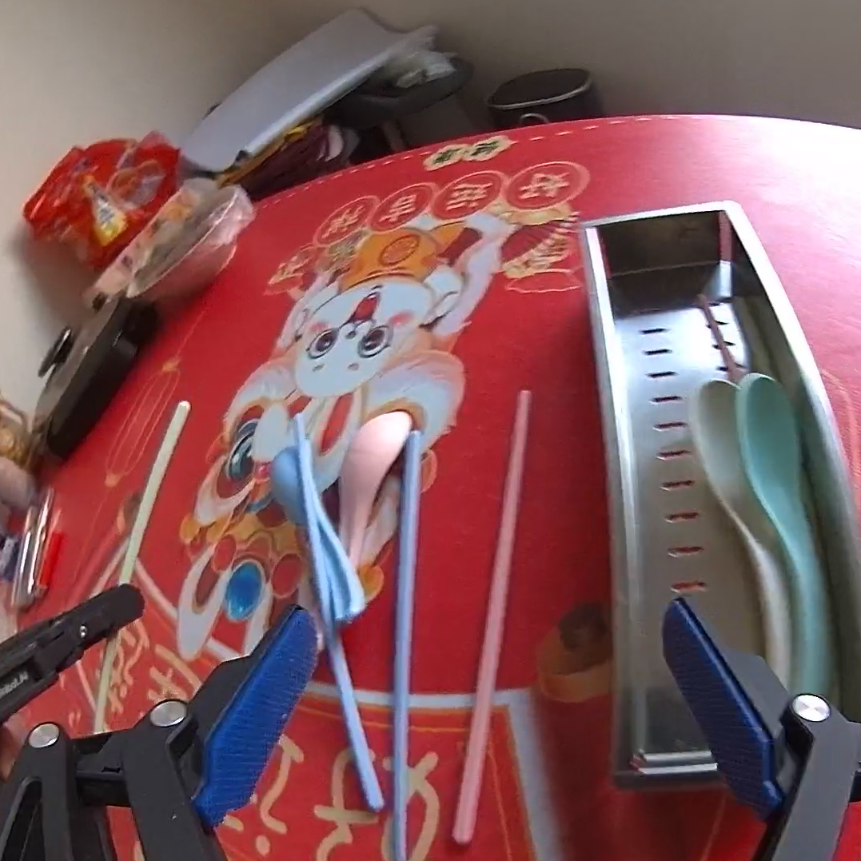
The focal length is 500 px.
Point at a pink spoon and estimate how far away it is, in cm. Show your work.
Position in the image: (375, 448)
Edges: (340, 540), (390, 412)
Size in pixels = sqrt((390 - 340)^2 + (540 - 412)^2) = 137 px
Real size: about 7.8 cm
Distance from the camera = focal length * real size / size in pixels = 500 * 7.8 / 137 = 28.5 cm
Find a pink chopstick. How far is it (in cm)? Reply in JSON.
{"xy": [473, 769], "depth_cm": 18.3}
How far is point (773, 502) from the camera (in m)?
0.170
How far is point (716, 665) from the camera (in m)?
0.082
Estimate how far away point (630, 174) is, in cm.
33.1
